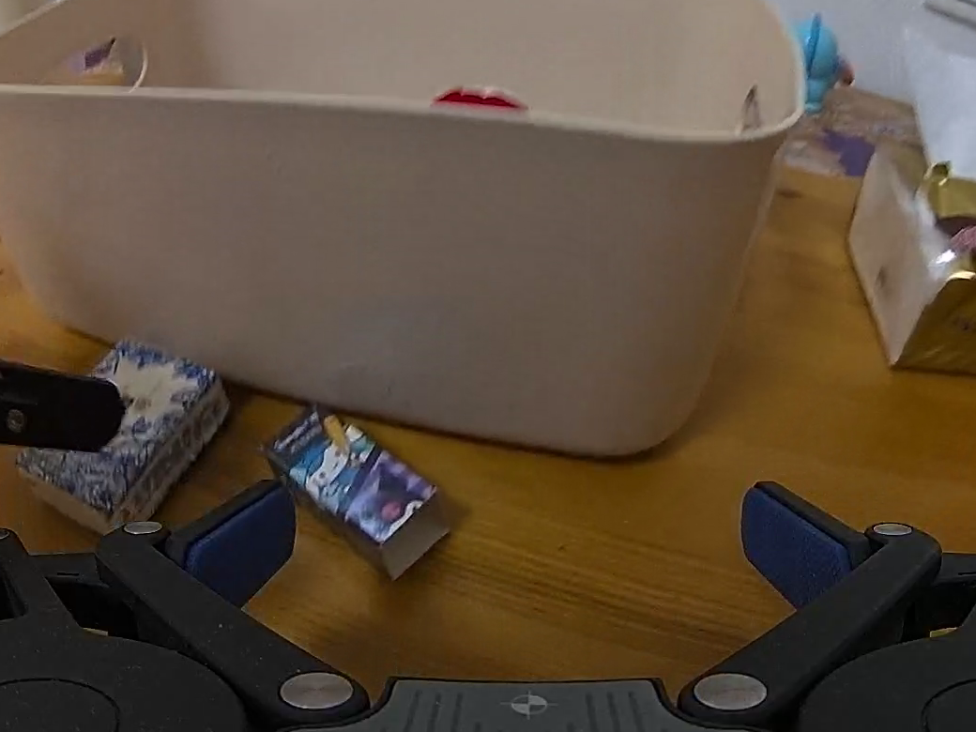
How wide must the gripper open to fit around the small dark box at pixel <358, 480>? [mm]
24
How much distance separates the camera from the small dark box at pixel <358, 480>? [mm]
178
